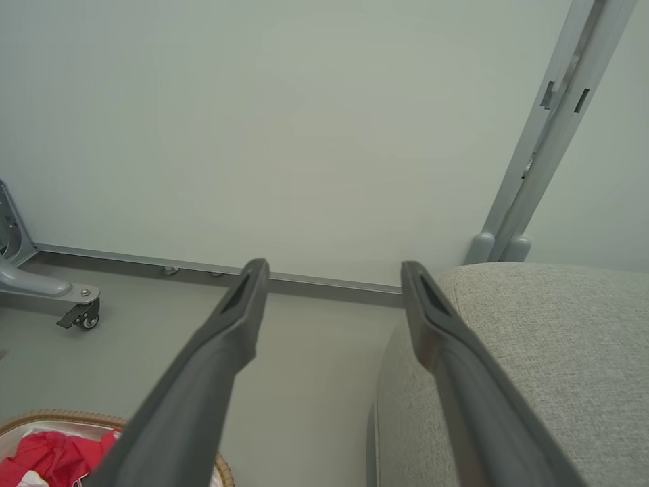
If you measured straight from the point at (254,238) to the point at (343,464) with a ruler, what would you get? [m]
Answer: Around 0.421 metres, point to point.
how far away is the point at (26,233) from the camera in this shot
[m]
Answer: Somewhere near 0.696 metres.
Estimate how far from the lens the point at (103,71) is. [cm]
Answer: That's 50.9 centimetres.
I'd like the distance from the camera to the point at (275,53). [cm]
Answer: 48.5 centimetres, roughly.
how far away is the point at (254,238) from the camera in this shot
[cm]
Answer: The camera is 67.0 centimetres from the point at (254,238).
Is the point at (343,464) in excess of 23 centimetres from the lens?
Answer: Yes
